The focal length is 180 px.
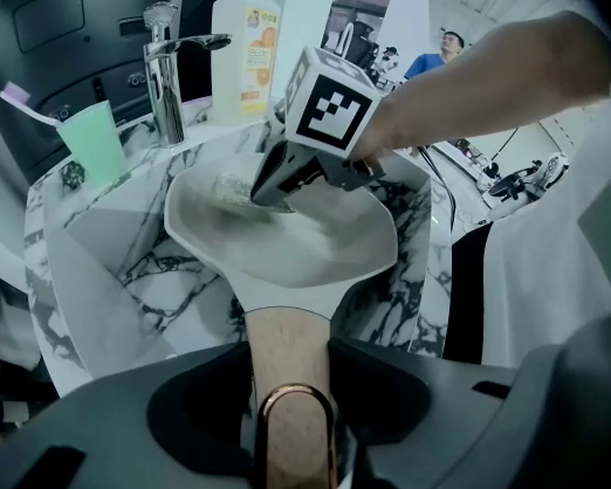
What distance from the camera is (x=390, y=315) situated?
5.32 inches

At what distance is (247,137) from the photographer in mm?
307

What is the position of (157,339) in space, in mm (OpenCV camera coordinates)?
(-197, 128, 170)

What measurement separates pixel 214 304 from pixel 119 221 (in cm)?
18.1

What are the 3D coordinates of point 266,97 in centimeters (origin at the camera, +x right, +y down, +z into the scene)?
(-6.7, -28.6, 28.6)

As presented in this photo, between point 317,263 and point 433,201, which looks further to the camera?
point 317,263

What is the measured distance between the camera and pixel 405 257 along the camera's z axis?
0.182 meters

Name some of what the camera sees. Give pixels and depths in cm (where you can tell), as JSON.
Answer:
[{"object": "marble sink", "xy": [105, 277]}, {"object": "pale pan", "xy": [306, 247], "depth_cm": 30.8}, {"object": "toothbrush", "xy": [25, 100]}, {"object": "tall detergent bottle", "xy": [246, 38]}]

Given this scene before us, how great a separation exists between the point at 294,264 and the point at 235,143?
247 mm

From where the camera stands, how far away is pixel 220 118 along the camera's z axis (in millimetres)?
274

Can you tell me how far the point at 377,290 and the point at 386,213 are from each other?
12.9 centimetres

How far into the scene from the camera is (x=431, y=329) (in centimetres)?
9.9

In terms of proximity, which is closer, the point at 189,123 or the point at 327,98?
the point at 327,98

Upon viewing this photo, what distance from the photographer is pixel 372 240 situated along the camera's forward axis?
27.0cm

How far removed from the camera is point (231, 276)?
0.377 feet

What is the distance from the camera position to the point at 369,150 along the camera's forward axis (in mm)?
181

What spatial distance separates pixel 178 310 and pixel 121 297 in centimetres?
10.7

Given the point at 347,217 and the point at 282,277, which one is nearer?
the point at 282,277
